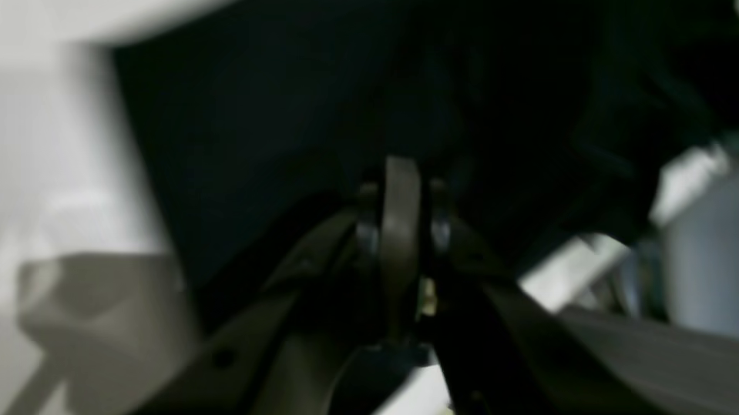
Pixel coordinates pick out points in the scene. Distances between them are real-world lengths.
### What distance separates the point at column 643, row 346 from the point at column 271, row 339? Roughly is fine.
11 inches

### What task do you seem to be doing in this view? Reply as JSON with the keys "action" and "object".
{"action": "handling", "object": "dark cloth"}

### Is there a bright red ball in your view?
No, there isn't.

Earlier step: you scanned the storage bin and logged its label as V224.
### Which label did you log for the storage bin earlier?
V224

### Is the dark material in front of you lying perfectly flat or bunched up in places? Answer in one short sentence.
It is bunched up and draped in places.

